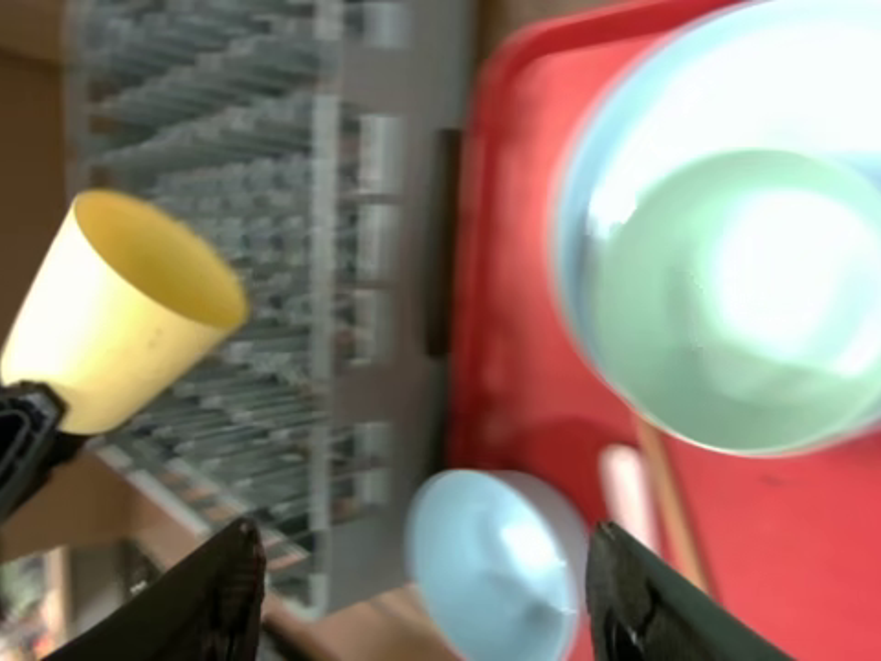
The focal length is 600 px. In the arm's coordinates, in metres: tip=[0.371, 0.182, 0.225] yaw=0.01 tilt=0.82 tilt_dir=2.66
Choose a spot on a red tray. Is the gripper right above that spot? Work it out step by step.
Red tray: pixel (859, 533)
Where the gripper would land: (783, 384)
Error right in the image ≈ 0.029 m
Error up in the image ≈ -0.059 m
Image right, in the arm's axes = (cos(yaw), sin(yaw)) = (cos(0.01), sin(0.01)) = (1.000, 0.010)
Image up, in the arm's axes = (-sin(yaw), cos(yaw)) = (-0.010, 1.000)
Move = error right · image right + error up · image up = 0.029 · (1.000, 0.010) + (-0.059) · (-0.010, 1.000) = (0.030, -0.059) m
Target = tip + move = (0.371, 0.182) + (0.030, -0.059) = (0.401, 0.123) m
Distance to move = √(0.030² + (-0.059)²) = 0.066 m
Lined up (within 0.02 m)? 0.066 ≥ 0.02, so no
